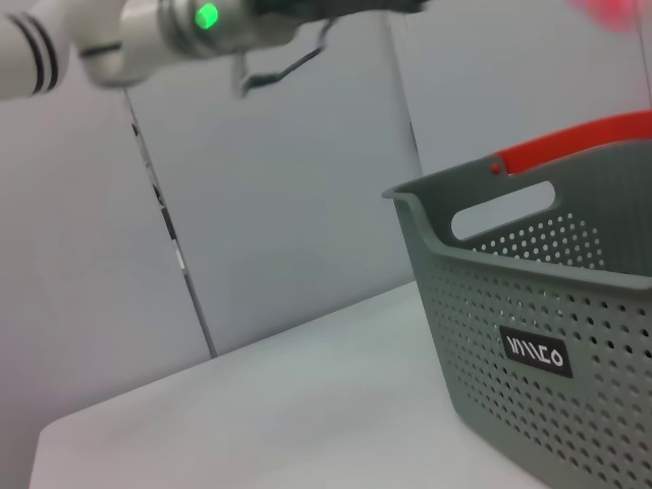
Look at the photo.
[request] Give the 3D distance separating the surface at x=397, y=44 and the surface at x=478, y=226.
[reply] 27.8 centimeters
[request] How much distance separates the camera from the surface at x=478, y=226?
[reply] 84.4 centimeters
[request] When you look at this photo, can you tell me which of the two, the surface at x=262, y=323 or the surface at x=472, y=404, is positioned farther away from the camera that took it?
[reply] the surface at x=262, y=323
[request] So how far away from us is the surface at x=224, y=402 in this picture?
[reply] 67.7 centimeters
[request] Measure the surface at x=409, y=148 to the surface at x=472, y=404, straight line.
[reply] 51.9 centimeters
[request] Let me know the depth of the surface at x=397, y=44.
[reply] 86.5 centimeters
